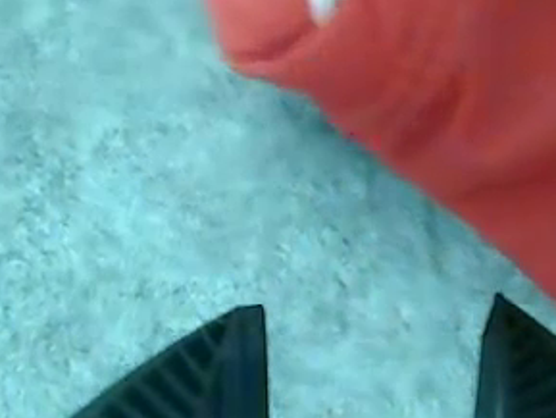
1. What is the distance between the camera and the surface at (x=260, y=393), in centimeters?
12.4 cm
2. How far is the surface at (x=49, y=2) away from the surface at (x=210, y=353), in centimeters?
8.8 cm
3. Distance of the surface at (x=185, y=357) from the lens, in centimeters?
11.9 cm
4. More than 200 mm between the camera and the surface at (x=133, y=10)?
No
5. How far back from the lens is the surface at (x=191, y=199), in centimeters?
17.1 cm
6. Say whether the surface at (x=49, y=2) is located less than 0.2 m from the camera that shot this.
Yes
